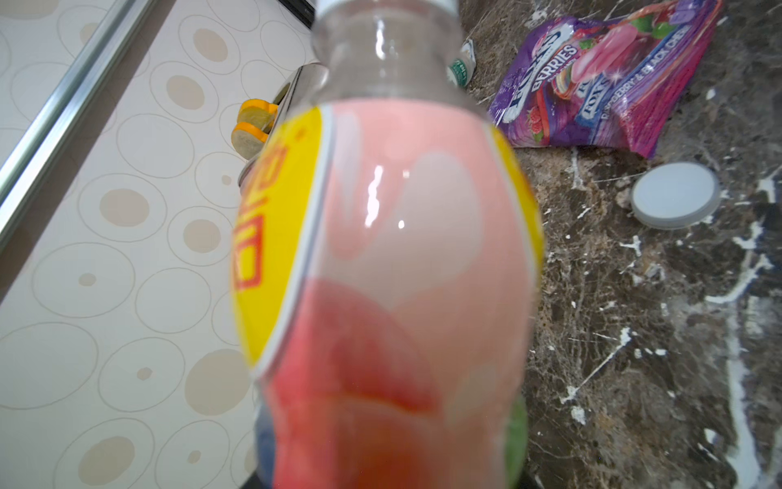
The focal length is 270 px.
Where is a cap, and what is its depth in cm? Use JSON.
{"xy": [674, 197], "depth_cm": 17.2}
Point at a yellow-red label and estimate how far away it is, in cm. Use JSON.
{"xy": [281, 201], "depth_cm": 5.1}
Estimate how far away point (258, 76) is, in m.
0.597
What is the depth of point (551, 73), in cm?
24.4
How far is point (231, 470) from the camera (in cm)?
8.1
